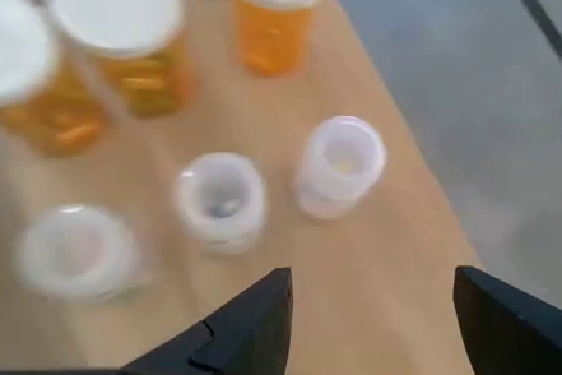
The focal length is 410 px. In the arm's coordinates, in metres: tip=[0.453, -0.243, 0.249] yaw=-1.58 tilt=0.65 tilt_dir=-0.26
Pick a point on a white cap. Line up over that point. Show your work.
White cap: pixel (119, 15)
Where the gripper would land: (323, 302)
Error right in the picture ≈ -0.088 m
Error up in the picture ≈ 0.096 m
Picture right, in the arm's axes = (cos(yaw), sin(yaw)) = (cos(-1.58), sin(-1.58)) = (-0.009, -1.000)
Picture up, in the arm's axes = (-sin(yaw), cos(yaw)) = (1.000, -0.009)
Move = error right * picture right + error up * picture up = -0.088 * (-0.009, -1.000) + 0.096 * (1.000, -0.009) = (0.097, 0.087) m
Goal = tip + move = (0.453, -0.243) + (0.097, 0.087) = (0.550, -0.156) m
Distance to move = sqrt(0.097^2 + 0.087^2) = 0.130 m
Already lined up (within 0.02 m)? 0.130 >= 0.02, so no
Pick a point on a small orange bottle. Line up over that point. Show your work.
Small orange bottle: pixel (274, 3)
Where the gripper would land: (323, 302)
Error right in the picture ≈ -0.032 m
Error up in the picture ≈ 0.115 m
Picture right, in the arm's axes = (cos(yaw), sin(yaw)) = (cos(-1.58), sin(-1.58)) = (-0.009, -1.000)
Picture up, in the arm's axes = (-sin(yaw), cos(yaw)) = (1.000, -0.009)
Move = error right * picture right + error up * picture up = -0.032 * (-0.009, -1.000) + 0.115 * (1.000, -0.009) = (0.115, 0.031) m
Goal = tip + move = (0.453, -0.243) + (0.115, 0.031) = (0.568, -0.212) m
Distance to move = sqrt(0.115^2 + 0.031^2) = 0.119 m
Already lined up (within 0.02 m)? 0.119 >= 0.02, so no
